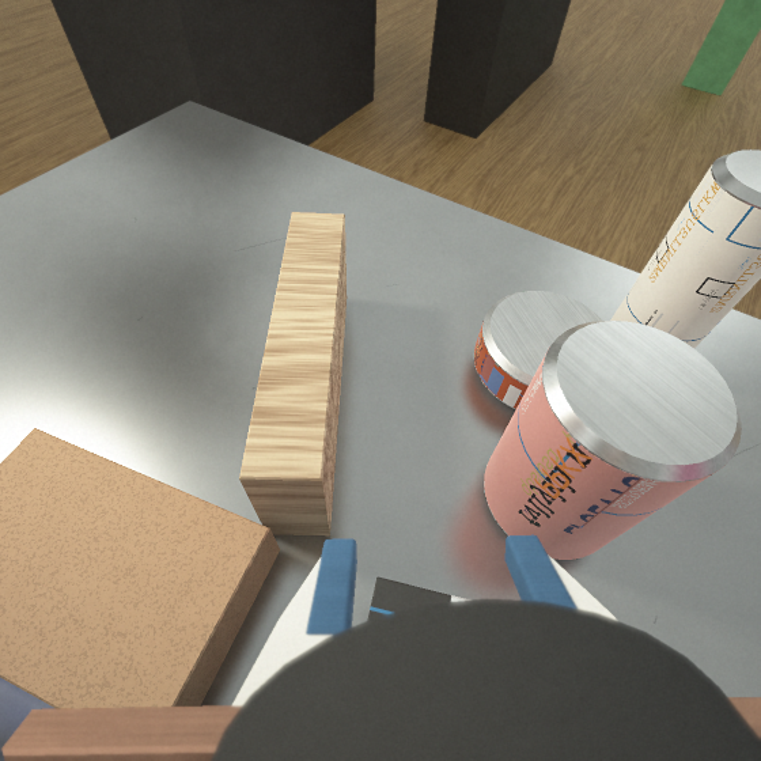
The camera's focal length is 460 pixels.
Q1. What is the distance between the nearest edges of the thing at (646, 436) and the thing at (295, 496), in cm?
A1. roughly 8.5 centimetres

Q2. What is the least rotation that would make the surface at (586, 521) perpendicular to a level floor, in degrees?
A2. roughly 0°

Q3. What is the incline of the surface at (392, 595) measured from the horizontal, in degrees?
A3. roughly 0°

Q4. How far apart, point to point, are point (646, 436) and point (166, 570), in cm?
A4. roughly 19.9 centimetres

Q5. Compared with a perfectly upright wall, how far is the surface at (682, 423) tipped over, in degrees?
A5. roughly 90°

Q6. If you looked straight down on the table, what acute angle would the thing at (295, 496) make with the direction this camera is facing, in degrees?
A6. roughly 3°

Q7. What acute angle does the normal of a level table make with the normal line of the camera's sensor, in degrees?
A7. roughly 36°

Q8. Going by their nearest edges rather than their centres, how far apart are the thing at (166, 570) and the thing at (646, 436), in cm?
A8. roughly 11.4 centimetres

